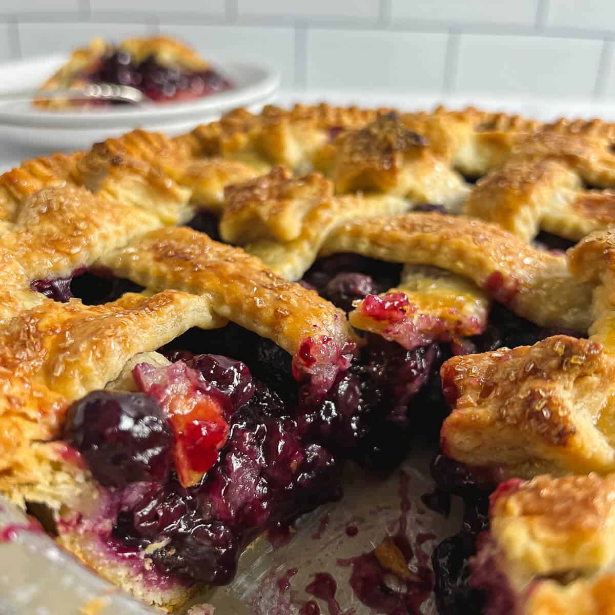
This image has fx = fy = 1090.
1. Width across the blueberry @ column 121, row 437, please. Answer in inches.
0.6 inches.
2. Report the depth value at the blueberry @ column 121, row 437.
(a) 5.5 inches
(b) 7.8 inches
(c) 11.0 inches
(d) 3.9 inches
(a)
